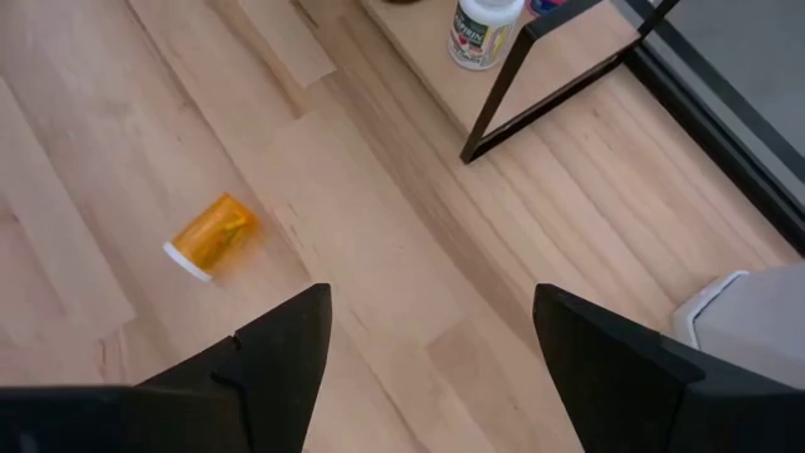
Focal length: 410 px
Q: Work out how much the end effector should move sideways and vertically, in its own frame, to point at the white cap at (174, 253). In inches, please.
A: 7.3 inches left, 2.9 inches down
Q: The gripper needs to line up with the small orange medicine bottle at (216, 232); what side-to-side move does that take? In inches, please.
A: 6.3 inches left
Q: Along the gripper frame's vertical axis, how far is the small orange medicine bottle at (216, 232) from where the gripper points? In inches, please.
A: 2.5 inches down
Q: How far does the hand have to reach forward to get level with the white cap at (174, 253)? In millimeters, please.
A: ~194 millimeters
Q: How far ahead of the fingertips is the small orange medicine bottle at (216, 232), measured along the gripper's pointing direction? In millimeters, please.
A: ~216 millimeters
